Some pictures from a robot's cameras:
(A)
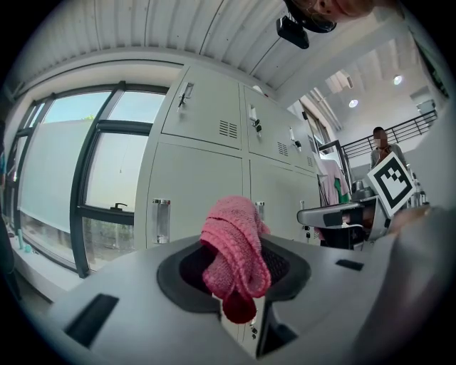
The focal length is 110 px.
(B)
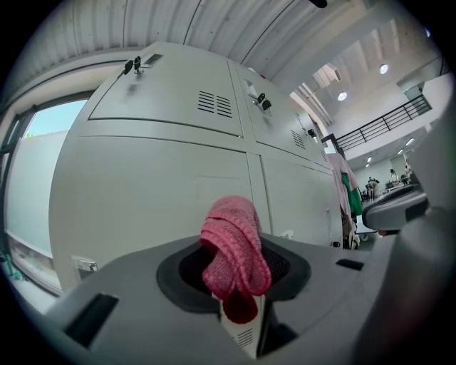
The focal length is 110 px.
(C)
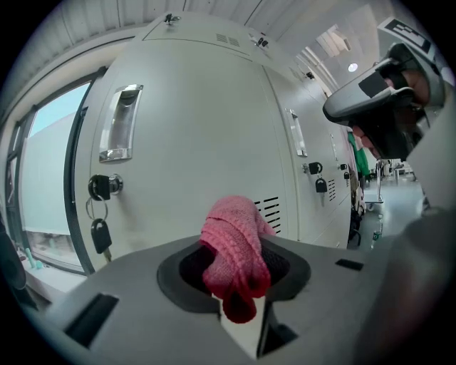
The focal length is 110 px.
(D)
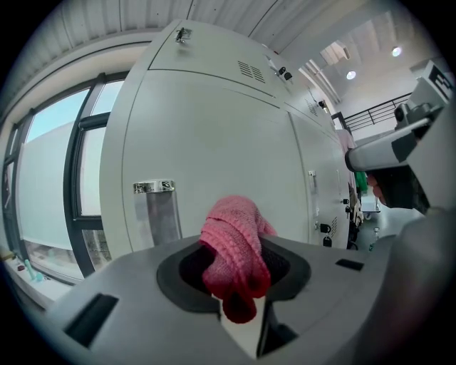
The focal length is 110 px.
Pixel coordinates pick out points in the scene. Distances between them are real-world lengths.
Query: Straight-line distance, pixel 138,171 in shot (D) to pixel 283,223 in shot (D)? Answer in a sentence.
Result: The 3D distance between pixel 138,171 in shot (D) and pixel 283,223 in shot (D) comes to 21.1 centimetres.
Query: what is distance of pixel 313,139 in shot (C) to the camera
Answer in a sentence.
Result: Seen from the camera, pixel 313,139 in shot (C) lies at a depth of 22.9 centimetres.
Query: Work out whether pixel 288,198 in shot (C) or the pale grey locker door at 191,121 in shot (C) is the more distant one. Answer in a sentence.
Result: Of pixel 288,198 in shot (C) and the pale grey locker door at 191,121 in shot (C), the camera is farther from pixel 288,198 in shot (C).
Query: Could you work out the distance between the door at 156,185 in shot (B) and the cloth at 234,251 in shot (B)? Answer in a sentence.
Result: The vector from the door at 156,185 in shot (B) to the cloth at 234,251 in shot (B) has a length of 10.3 centimetres.
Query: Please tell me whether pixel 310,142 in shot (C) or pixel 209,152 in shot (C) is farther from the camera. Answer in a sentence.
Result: Comparing pixel 310,142 in shot (C) with pixel 209,152 in shot (C), the object at greater depth is pixel 310,142 in shot (C).
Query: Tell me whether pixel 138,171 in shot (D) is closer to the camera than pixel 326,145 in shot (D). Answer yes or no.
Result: Yes
